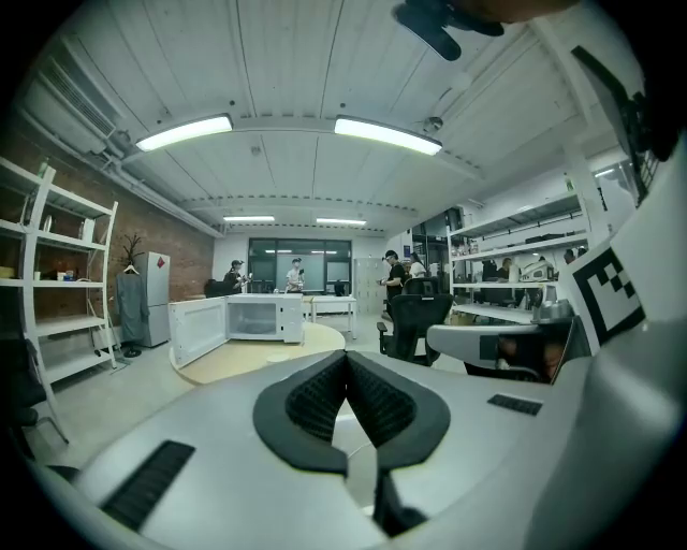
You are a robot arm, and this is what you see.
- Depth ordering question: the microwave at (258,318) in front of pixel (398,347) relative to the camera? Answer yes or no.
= Yes
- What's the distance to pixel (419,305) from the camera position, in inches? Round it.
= 46
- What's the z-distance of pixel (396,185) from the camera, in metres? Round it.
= 2.80
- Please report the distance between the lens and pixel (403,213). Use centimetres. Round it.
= 382
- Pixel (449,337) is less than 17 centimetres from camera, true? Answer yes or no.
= Yes
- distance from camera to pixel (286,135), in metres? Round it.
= 1.63
